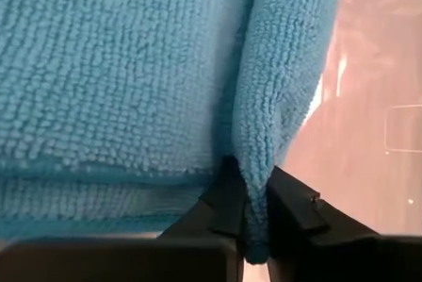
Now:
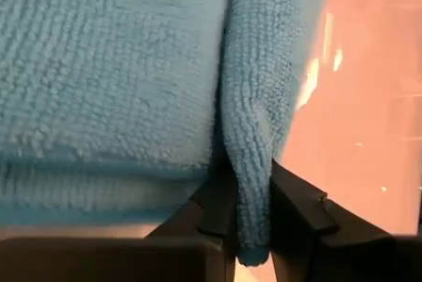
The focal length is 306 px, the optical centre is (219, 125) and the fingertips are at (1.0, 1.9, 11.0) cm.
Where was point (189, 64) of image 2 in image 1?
[180, 68]
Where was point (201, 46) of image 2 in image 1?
[191, 49]
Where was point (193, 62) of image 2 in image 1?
[184, 66]
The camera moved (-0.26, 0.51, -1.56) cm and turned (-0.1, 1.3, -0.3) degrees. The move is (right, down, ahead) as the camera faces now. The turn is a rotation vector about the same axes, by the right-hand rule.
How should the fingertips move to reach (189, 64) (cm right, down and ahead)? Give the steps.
In image 1: (180, 68)
Lens distortion: small
Without the rotation = (180, 68) rotated by (0.1, -1.3, 0.3) degrees = (173, 67)
Shift in x = 173 - 189 = -16 px
Pixels from centre = 173 - 219 = -46 px
Depth = (focal length * move right - pixels from centre * move ahead) / shift = (306 * (-0.26) - (-46) * (-1.56)) / (-16) = (-79.56 - 71.76) / (-16) = -151.32 / (-16) = 9.5 cm
Right of the camera = (x - centre x) * depth / focal length = (189 - 219) * 9.5 / 306 = -0.9 cm
Down from the camera = (y - centre y) * depth / focal length = (64 - 125) * 9.5 / 306 = -1.9 cm
From the fingertips = (right, down, depth) - fingertips = (-0.9, -1.9, 9.5) - (1.0, 1.9, 11.0) = (-1.9, -3.8, -1.5) cm
Would closing now pinch that exact spot? no
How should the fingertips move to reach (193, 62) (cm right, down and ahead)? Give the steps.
In image 1: (184, 66)
Lens distortion: small
Without the rotation = (184, 66) rotated by (0.1, -1.3, 0.3) degrees = (177, 65)
Shift in x = 177 - 193 = -16 px
Pixels from centre = 177 - 219 = -42 px
Depth = (focal length * move right - pixels from centre * move ahead) / shift = (306 * (-0.26) - (-42) * (-1.56)) / (-16) = (-79.56 - 65.52) / (-16) = -145.08 / (-16) = 9.1 cm
Right of the camera = (x - centre x) * depth / focal length = (193 - 219) * 9.1 / 306 = -0.8 cm
Down from the camera = (y - centre y) * depth / focal length = (62 - 125) * 9.1 / 306 = -1.9 cm
From the fingertips = (right, down, depth) - fingertips = (-0.8, -1.9, 9.1) - (1.0, 1.9, 11.0) = (-1.8, -3.8, -1.9) cm
Would closing now pinch that exact spot? no
